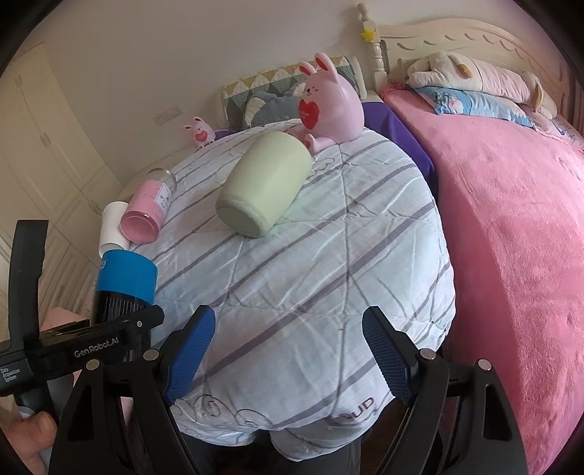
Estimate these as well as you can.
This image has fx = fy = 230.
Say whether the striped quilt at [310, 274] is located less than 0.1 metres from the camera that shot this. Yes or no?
No
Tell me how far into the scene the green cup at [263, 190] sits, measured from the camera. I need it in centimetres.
Approximately 20.4 centimetres
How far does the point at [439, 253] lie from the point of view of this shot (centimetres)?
Approximately 19.1 centimetres
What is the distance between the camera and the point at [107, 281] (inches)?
Approximately 6.0 inches
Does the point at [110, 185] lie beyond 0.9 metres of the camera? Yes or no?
Yes
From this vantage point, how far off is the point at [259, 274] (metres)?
Approximately 0.202 metres
